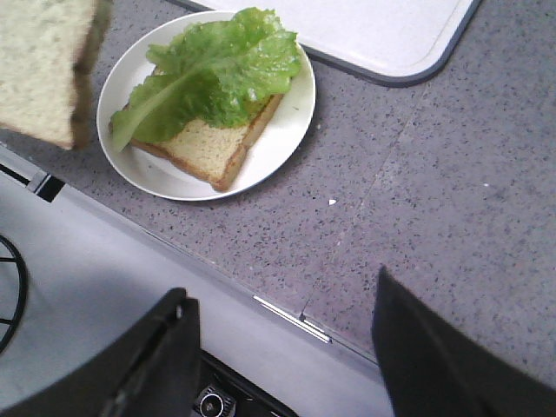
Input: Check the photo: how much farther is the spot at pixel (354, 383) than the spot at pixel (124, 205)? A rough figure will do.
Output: approximately 72 centimeters
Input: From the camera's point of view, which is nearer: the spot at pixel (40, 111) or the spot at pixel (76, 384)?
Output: the spot at pixel (76, 384)
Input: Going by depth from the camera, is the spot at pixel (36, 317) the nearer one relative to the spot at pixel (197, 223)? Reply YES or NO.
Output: NO
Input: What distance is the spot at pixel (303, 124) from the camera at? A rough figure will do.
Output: approximately 34 centimeters
